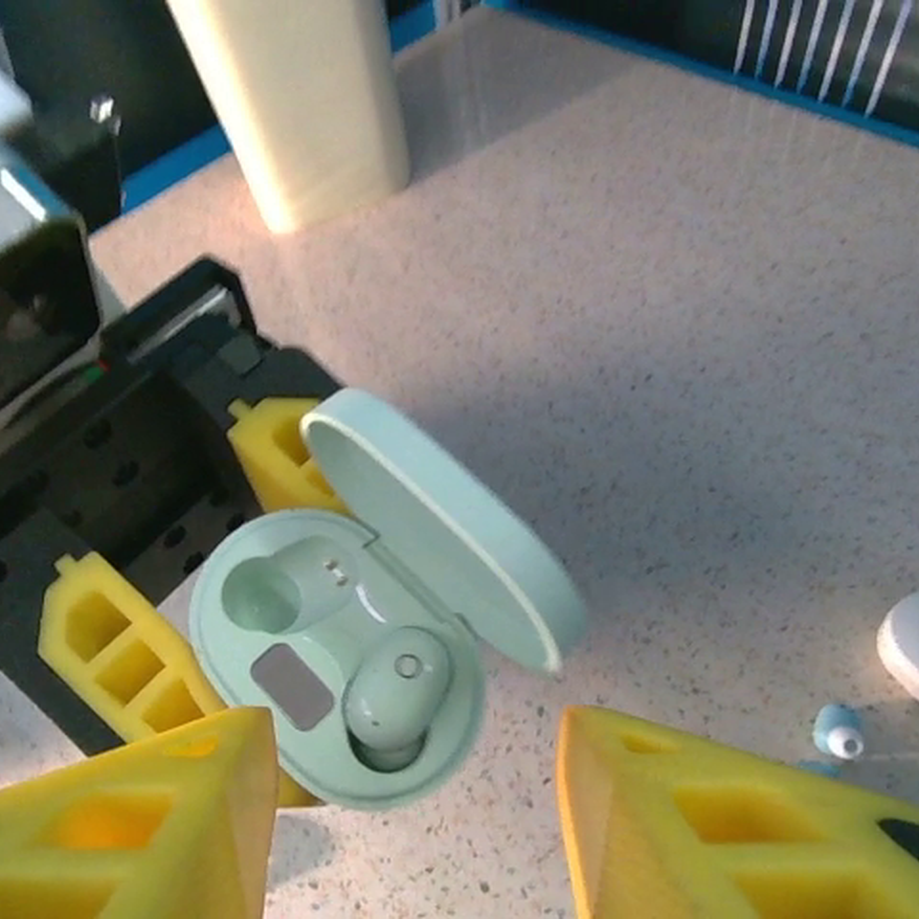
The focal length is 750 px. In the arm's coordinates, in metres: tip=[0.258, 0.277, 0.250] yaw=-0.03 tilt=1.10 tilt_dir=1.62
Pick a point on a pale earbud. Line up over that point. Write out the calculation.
Pale earbud: at (399, 684)
Spot straight below the gripper: (451, 810)
Error right in the picture ≈ -0.007 m
Error up in the picture ≈ 0.018 m
Picture right, in the arm's axes = (cos(yaw), sin(yaw)) = (cos(-0.03), sin(-0.03)) = (1.000, -0.030)
Picture up, in the arm's axes = (-sin(yaw), cos(yaw)) = (0.030, 1.000)
Move = error right × picture right + error up × picture up = -0.007 × (1.000, -0.030) + 0.018 × (0.030, 1.000) = (-0.006, 0.018) m
Target = tip + move = (0.258, 0.277) + (-0.006, 0.018) = (0.252, 0.295) m
Distance to move = √((-0.006)² + 0.018²) = 0.019 m
Lined up before the move (within 0.02 m)? 0.019 < 0.02, so yes
